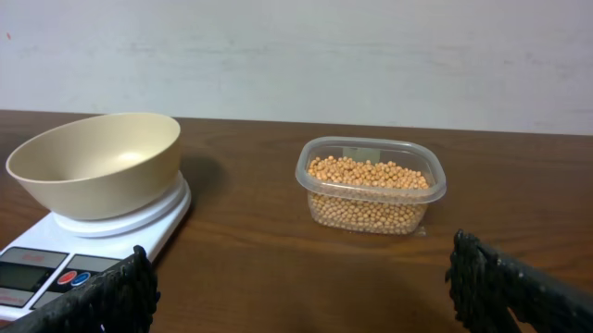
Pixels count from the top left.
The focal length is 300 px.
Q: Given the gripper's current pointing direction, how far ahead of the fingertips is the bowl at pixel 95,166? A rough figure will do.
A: 28 cm
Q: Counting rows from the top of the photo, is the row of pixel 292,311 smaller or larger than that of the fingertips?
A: larger
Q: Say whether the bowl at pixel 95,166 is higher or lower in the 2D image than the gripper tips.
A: higher
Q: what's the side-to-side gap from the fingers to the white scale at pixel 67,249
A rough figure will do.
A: 23 cm to the left
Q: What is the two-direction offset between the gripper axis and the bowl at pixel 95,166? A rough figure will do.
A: 26 cm to the left; 9 cm down
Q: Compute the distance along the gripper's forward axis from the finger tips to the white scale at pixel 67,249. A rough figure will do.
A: 17 cm
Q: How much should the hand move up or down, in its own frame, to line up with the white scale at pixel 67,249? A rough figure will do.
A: 13 cm down
